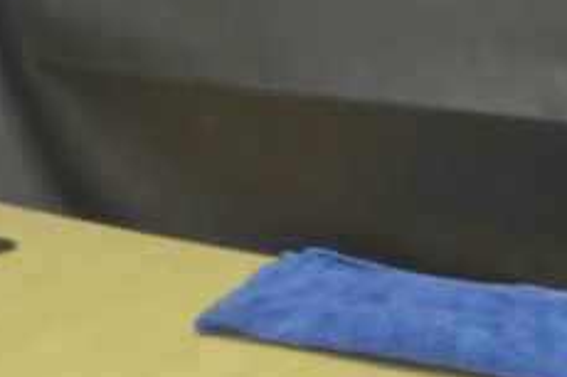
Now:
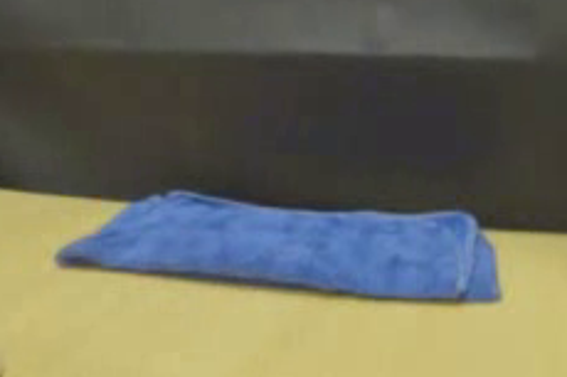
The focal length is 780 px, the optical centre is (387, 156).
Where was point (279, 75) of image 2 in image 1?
[443, 129]
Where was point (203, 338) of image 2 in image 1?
out of view
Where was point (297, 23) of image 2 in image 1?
[467, 74]
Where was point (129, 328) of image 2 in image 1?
out of view
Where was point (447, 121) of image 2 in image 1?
out of view
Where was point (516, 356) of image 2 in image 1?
out of view
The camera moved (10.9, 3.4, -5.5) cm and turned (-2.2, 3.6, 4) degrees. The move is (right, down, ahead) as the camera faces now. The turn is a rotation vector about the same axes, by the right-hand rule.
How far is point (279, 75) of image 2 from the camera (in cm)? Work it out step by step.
Same point in image 1: (443, 129)
Lens distortion: too large to triangulate
Estimated depth ≈ 75.4 cm
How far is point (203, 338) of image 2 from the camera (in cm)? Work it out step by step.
Same point in image 1: out of view, so can't triangulate
Estimated depth ≈ 48.5 cm
